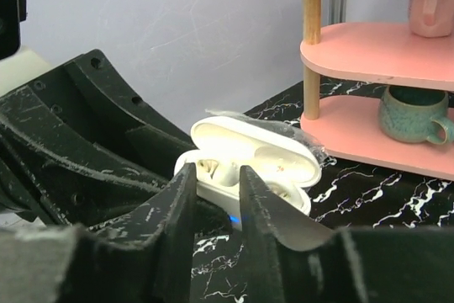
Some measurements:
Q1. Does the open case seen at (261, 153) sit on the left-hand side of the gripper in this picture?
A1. no

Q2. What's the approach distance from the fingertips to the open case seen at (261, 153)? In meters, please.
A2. It's 0.010 meters.

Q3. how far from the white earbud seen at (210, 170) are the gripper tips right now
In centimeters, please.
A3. Close to 0.5 centimeters.

